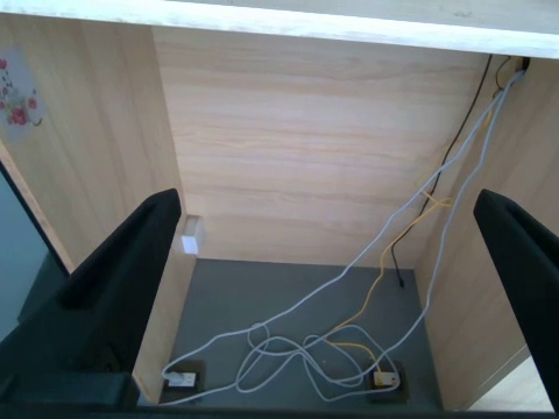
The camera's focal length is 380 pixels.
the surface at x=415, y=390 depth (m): 1.044
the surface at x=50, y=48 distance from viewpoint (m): 0.500
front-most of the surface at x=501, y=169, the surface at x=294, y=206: surface at x=501, y=169
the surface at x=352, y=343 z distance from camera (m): 1.113
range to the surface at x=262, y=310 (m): 1.178
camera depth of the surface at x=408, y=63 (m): 0.819
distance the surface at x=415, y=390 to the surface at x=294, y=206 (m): 0.599
